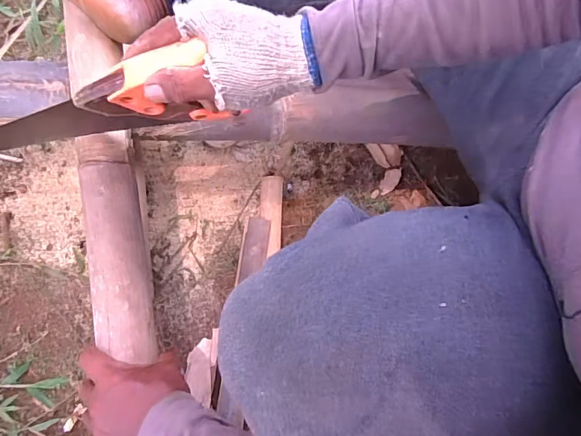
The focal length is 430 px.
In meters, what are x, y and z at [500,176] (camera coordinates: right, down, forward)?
(0.206, -0.041, 0.434)

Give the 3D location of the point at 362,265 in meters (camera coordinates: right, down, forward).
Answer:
(0.036, 0.024, 0.215)

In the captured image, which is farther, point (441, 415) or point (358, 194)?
point (358, 194)

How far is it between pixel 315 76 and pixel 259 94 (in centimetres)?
4.5

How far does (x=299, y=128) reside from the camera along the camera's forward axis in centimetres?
55.3

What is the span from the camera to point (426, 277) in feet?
0.74

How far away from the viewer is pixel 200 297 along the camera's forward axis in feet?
1.98

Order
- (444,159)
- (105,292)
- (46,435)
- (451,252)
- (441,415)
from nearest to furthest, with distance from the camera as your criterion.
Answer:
(441,415) → (451,252) → (105,292) → (46,435) → (444,159)

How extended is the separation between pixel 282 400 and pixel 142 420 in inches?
9.92

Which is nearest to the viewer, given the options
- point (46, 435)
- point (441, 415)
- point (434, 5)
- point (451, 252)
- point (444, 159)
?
point (441, 415)

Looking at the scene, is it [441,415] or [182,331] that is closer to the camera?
[441,415]

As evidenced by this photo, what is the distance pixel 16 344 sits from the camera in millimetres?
579

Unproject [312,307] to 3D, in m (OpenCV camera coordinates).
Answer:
(0.010, 0.041, 0.198)

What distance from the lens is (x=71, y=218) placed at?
0.63m

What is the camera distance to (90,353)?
1.437 ft

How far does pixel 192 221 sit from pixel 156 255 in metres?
0.07

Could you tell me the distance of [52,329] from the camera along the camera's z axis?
1.931ft

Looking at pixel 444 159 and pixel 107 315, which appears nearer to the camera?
pixel 107 315

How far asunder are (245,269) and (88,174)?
235mm

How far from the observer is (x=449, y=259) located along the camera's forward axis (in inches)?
9.80

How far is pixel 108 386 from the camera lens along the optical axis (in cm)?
41.5

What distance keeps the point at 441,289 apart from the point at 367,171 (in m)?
0.44

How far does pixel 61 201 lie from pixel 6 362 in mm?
235
